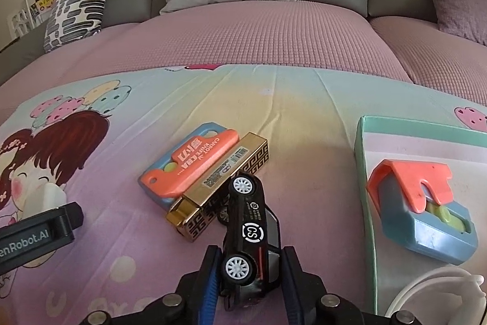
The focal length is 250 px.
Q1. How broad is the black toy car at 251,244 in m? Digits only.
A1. 0.03

